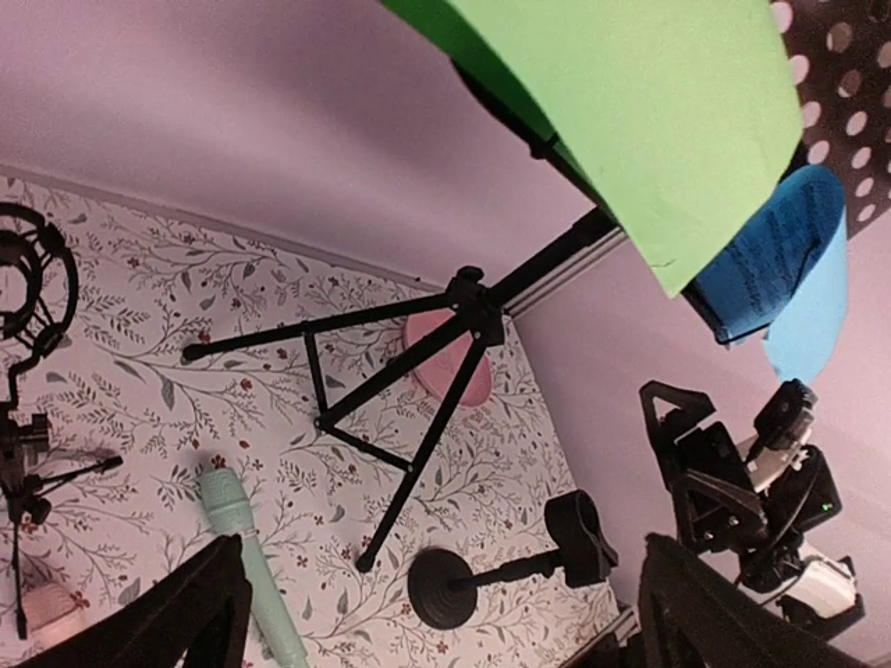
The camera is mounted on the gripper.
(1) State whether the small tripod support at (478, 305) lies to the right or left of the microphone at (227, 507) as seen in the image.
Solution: Right
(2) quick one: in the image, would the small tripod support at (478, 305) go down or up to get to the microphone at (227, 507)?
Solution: Down
